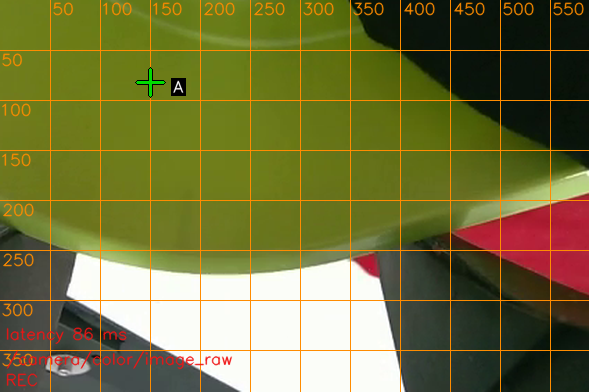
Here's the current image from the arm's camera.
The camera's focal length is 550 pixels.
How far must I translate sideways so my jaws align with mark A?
0.7 inches left

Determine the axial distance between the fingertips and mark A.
approximately 0.5 inches

